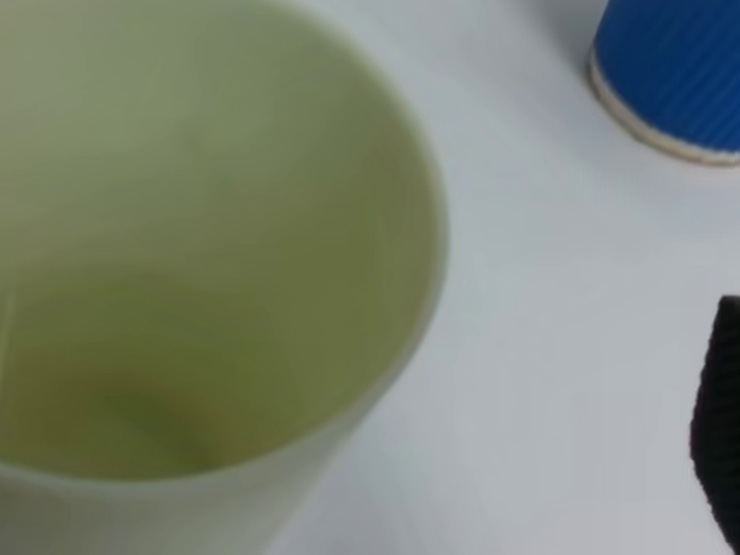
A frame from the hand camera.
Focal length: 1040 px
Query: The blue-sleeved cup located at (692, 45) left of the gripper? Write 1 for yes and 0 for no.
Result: 0
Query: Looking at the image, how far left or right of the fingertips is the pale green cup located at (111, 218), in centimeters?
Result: 2.4 cm left
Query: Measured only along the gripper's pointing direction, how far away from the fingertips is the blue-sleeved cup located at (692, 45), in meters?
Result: 0.143 m
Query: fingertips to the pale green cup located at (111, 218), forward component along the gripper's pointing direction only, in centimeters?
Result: 5.3 cm
